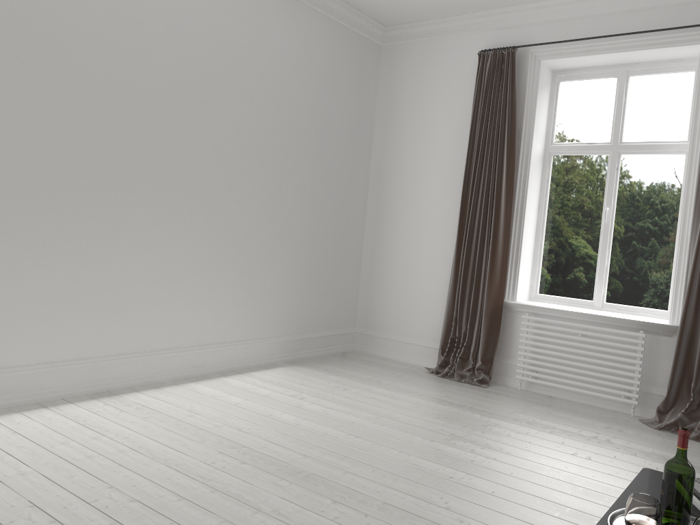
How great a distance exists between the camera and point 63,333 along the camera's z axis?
3.50m

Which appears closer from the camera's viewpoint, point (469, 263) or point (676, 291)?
point (676, 291)

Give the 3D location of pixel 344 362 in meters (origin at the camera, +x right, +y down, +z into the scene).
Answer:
(-0.05, 0.86, 5.20)

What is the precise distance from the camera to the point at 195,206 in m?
4.15

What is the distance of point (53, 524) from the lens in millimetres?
2094

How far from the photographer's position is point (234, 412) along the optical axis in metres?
3.53

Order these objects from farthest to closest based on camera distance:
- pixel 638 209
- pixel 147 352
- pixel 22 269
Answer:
pixel 638 209 → pixel 147 352 → pixel 22 269

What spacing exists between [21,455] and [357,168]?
3.71m

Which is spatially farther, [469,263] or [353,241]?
[353,241]

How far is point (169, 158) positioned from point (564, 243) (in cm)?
317

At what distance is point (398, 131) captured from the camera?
5.56 meters

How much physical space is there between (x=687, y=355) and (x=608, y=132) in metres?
1.83

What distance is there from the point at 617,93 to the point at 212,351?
3.68 m

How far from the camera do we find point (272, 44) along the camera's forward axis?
4.58 metres

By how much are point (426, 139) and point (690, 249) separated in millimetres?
2315

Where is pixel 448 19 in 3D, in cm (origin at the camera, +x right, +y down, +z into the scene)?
(84, -208, 520)

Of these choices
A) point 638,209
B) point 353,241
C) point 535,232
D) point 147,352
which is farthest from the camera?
point 353,241

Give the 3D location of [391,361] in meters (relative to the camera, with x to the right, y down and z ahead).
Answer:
(0.37, 0.89, 5.44)

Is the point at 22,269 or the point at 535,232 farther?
the point at 535,232

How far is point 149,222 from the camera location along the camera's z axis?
3.88 metres

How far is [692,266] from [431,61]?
274 centimetres

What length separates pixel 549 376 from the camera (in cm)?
459

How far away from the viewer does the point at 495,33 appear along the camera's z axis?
5.01 m
